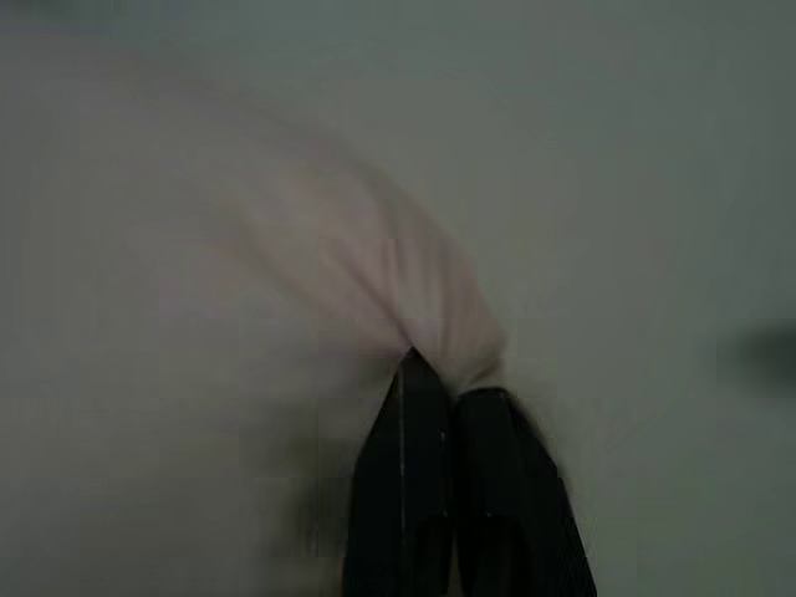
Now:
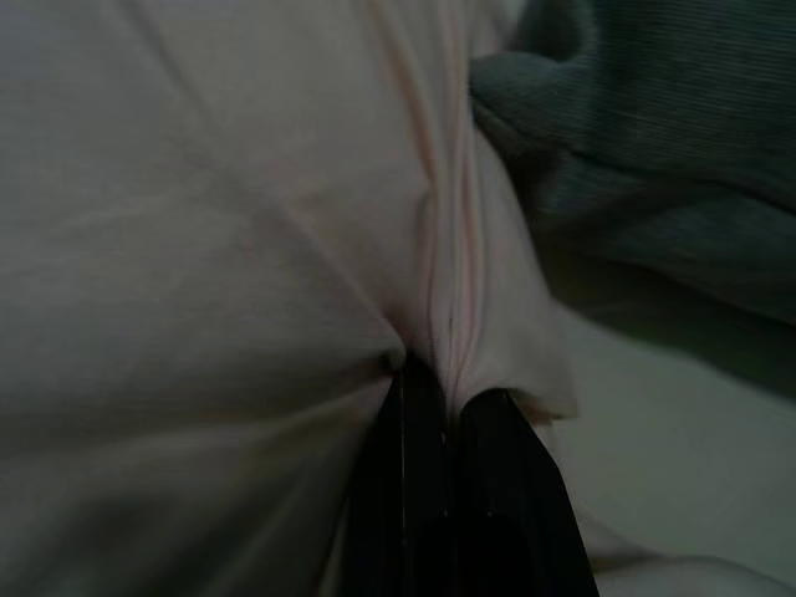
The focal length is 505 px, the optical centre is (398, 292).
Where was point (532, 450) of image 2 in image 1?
on the gripper
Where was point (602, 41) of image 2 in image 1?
out of view
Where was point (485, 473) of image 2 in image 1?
on the gripper
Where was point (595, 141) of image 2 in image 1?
out of view
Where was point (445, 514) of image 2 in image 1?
on the gripper
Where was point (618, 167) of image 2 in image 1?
out of view
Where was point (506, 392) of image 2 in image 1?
on the gripper
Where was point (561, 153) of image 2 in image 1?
out of view
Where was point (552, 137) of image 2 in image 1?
out of view
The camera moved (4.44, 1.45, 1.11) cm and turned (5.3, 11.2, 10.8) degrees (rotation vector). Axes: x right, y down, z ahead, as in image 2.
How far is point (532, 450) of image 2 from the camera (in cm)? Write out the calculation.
In image 1: it moves with the camera, so can't triangulate
Depth by eye: about 7.6 cm
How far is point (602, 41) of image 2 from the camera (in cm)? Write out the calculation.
In image 1: out of view, so can't triangulate
Depth by eye: about 10.6 cm
